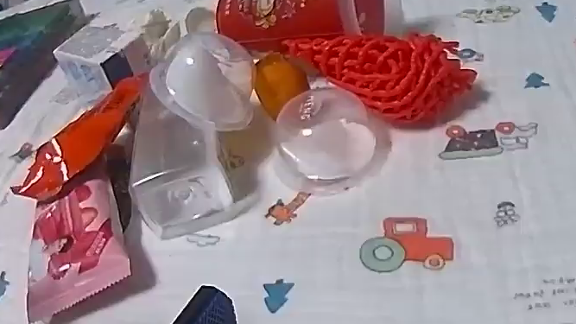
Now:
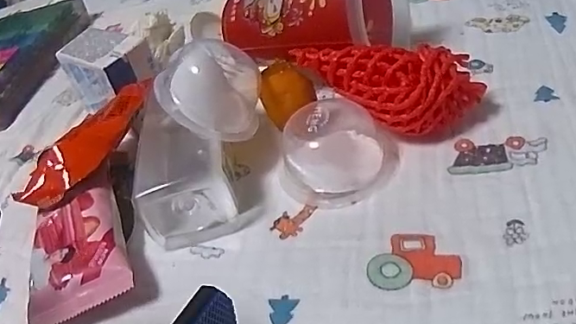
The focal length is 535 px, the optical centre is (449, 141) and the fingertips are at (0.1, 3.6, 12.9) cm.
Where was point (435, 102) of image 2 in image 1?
[425, 88]
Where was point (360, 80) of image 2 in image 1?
[352, 69]
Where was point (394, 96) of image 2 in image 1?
[385, 83]
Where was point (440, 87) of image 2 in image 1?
[431, 74]
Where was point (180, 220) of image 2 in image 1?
[177, 209]
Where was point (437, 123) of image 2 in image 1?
[428, 110]
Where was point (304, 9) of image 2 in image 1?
[296, 1]
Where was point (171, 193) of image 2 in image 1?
[167, 181]
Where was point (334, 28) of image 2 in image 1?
[326, 20]
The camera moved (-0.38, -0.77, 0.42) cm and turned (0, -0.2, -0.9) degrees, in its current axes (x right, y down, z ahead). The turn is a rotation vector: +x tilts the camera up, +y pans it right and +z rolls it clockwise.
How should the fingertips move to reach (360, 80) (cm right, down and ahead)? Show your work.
Match in image 1: (352, 69)
Lens distortion: too large to triangulate
Depth by eye ≈ 29.3 cm
Right of the camera = (x − centre x) × depth / focal length = (360 − 449) × 29.3 / 535 = -4.9 cm
Down from the camera = (y − centre y) × depth / focal length = (80 − 141) × 29.3 / 535 = -3.3 cm
Offset = (right, down, depth) − fingertips = (-4.9, -3.3, 29.3) − (0.1, 3.6, 12.9) = (-5.0, -6.9, 16.4) cm
Between the fingers? no
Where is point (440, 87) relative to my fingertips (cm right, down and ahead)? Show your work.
Match in image 1: (431, 74)
Lens distortion: too large to triangulate
Depth by eye ≈ 29.4 cm
Right of the camera = (x − centre x) × depth / focal length = (440 − 449) × 29.4 / 535 = -0.5 cm
Down from the camera = (y − centre y) × depth / focal length = (87 − 141) × 29.4 / 535 = -3.0 cm
Offset = (right, down, depth) − fingertips = (-0.5, -3.0, 29.4) − (0.1, 3.6, 12.9) = (-0.6, -6.6, 16.5) cm
Between the fingers? no
